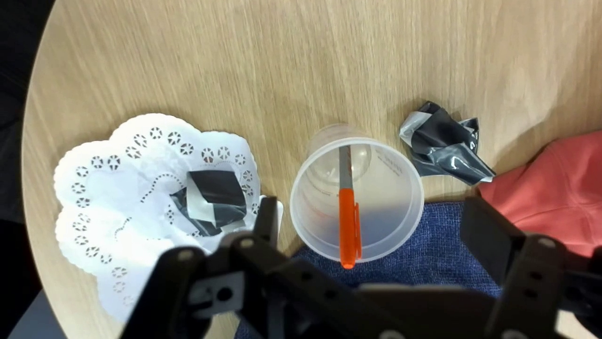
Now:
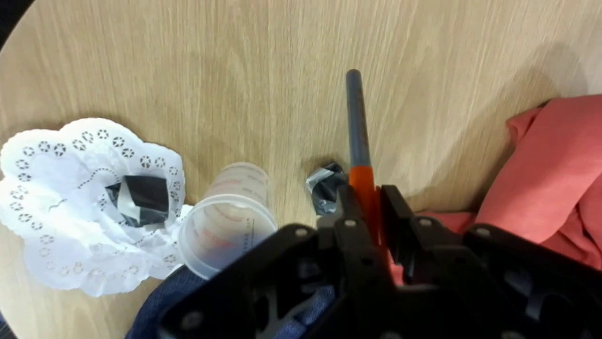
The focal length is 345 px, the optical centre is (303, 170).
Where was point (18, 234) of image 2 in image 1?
[88, 272]
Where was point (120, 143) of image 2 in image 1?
[176, 140]
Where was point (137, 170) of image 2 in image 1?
[200, 167]
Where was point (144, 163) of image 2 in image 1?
[206, 157]
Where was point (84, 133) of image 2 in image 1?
[136, 137]
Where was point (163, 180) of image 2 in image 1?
[231, 172]
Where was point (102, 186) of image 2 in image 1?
[166, 195]
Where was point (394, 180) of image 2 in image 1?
[508, 108]
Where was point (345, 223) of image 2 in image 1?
on the gripper
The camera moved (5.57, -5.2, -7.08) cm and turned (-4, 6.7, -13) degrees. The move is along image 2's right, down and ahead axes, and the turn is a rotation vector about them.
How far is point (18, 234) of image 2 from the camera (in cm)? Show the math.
In image 1: (88, 272)
Lens distortion: small
Without the rotation = (88, 272) rotated by (4, -6.7, 13) degrees = (14, 195)
Disparity in y = 195 - 234 = -39 px
Pixels from centre = 195 - 170 = 25 px
Depth = (focal length * move down - pixels from centre * move ahead) / disparity = (345 * (-5.2) - 25 * (-7.08)) / (-39) = (-1794 - (-177)) / (-39) = -1617 / (-39) = 41.5 cm
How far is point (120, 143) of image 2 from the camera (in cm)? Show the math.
In image 1: (176, 140)
Lens distortion: small
Without the rotation = (176, 140) rotated by (4, -6.7, 13) degrees = (140, 79)
Disparity in y = 79 - 143 = -64 px
Pixels from centre = 79 - 170 = -91 px
Depth = (focal length * move down - pixels from centre * move ahead) / disparity = (345 * (-5.2) - (-91) * (-7.08)) / (-64) = (-1794 - 644.28) / (-64) = -2438.28 / (-64) = 38.1 cm
